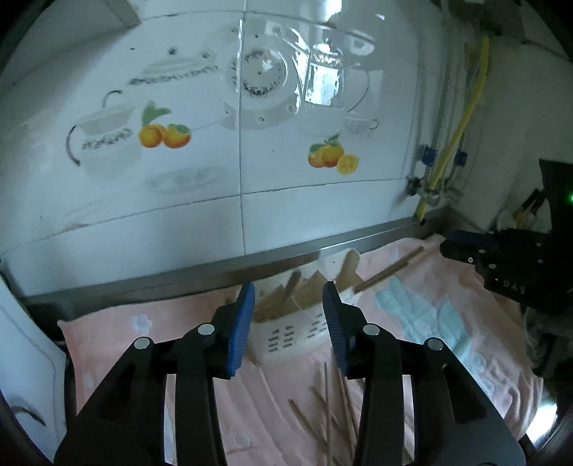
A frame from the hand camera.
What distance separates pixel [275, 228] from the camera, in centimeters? 35.8 cm
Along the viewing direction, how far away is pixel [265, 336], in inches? 9.8 in
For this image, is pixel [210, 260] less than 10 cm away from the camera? No
